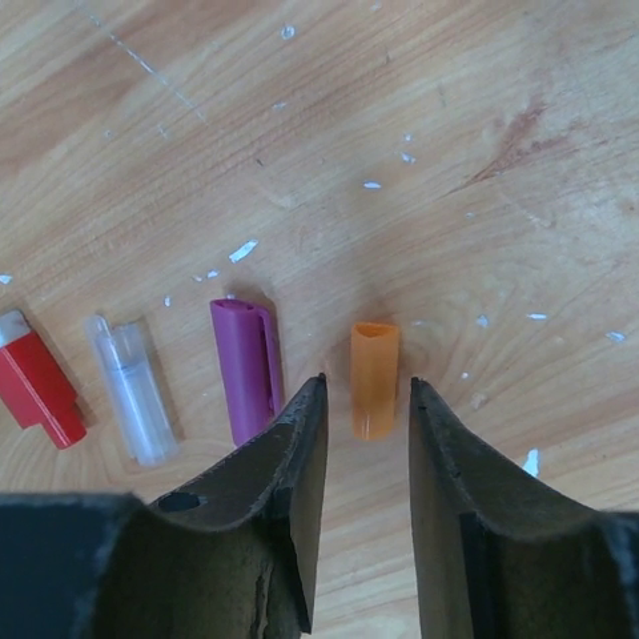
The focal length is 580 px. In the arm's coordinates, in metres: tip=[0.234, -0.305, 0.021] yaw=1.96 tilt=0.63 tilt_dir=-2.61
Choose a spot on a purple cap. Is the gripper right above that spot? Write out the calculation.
Purple cap: pixel (245, 336)
Going straight down, the gripper lands at: (371, 388)
Offset right in the picture ≈ -0.032 m
Offset up in the picture ≈ 0.014 m
Picture right, in the arm's axes = (cos(yaw), sin(yaw)) = (cos(1.96), sin(1.96)) = (-0.379, 0.925)
Picture up, in the arm's axes = (-sin(yaw), cos(yaw)) = (-0.925, -0.379)
Move = offset right × picture right + offset up × picture up = -0.032 × (-0.379, 0.925) + 0.014 × (-0.925, -0.379) = (-0.001, -0.035) m
Target = tip + move = (0.234, -0.305) + (-0.001, -0.035) = (0.233, -0.340) m
Length of the move = √((-0.001)² + (-0.035)²) = 0.035 m
Lined up (within 0.02 m)? 0.035 ≥ 0.02, so no
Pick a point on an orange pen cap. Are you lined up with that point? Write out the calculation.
Orange pen cap: pixel (374, 345)
Going straight down, the gripper lands at: (371, 388)
Offset right in the picture ≈ 0.001 m
Offset up in the picture ≈ 0.013 m
Picture right, in the arm's axes = (cos(yaw), sin(yaw)) = (cos(1.96), sin(1.96)) = (-0.379, 0.925)
Picture up, in the arm's axes = (-sin(yaw), cos(yaw)) = (-0.925, -0.379)
Move = offset right × picture right + offset up × picture up = 0.001 × (-0.379, 0.925) + 0.013 × (-0.925, -0.379) = (-0.012, -0.004) m
Target = tip + move = (0.234, -0.305) + (-0.012, -0.004) = (0.222, -0.309) m
Length of the move = √((-0.012)² + (-0.004)²) = 0.013 m
Lined up (within 0.02 m)? 0.013 < 0.02, so yes
